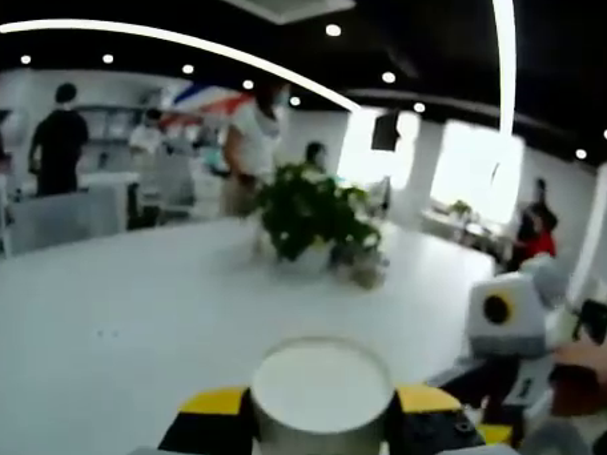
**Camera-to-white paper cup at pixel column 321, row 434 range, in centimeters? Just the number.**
7.3

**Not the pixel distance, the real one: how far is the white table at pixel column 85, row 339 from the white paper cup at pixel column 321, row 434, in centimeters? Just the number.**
53.4

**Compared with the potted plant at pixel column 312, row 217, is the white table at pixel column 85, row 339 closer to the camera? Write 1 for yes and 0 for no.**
1

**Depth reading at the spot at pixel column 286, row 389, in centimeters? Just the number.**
8.9

